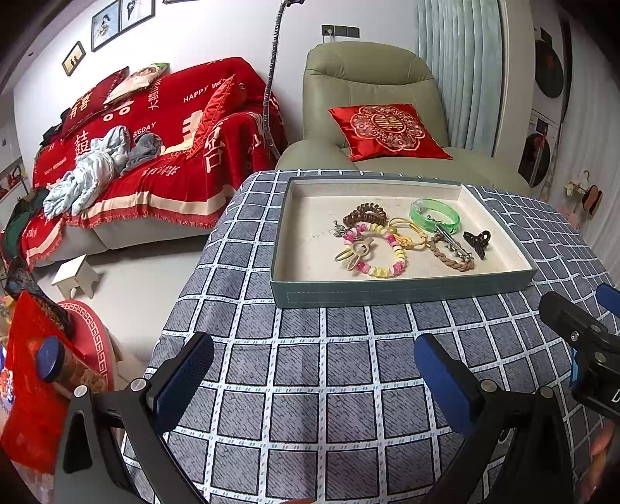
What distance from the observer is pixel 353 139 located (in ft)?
2.71

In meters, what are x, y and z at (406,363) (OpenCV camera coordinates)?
(0.073, 0.076, 0.164)

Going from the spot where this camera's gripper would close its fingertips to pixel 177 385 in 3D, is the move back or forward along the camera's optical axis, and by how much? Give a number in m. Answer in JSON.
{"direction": "back", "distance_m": 0.064}

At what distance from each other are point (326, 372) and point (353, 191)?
270 mm

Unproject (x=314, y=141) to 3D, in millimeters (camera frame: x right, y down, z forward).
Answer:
(7, -455, 798)

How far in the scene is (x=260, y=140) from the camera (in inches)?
28.96

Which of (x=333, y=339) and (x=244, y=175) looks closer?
(x=333, y=339)

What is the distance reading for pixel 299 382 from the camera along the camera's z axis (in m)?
0.16

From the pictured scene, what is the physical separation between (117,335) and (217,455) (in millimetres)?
1052

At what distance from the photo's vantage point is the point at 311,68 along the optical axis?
35.72 inches

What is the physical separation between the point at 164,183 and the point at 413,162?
0.95m

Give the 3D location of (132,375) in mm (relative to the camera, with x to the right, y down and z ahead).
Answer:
(-430, 263, 405)

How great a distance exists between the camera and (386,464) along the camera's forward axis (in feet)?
0.36

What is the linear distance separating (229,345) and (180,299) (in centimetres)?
7.7

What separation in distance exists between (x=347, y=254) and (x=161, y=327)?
3.027ft

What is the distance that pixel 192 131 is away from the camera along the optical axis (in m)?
1.10

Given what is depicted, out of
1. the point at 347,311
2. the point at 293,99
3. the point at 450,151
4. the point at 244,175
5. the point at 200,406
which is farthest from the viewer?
the point at 293,99

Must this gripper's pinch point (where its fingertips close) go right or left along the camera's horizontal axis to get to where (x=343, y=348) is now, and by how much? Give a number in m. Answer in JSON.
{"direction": "right", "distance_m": 0.024}

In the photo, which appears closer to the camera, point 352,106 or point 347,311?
point 347,311

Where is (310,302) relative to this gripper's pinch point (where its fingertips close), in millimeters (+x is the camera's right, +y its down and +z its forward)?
(-2, -3, 72)

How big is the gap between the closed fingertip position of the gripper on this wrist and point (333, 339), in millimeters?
62

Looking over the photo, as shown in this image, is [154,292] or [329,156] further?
[154,292]

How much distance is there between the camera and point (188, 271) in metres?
1.04

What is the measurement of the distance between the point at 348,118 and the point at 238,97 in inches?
19.34

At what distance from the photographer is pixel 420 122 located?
2.825 ft

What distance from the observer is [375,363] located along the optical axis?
16.7 cm

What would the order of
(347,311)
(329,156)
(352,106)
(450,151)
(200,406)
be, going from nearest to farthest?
(200,406) → (347,311) → (329,156) → (450,151) → (352,106)
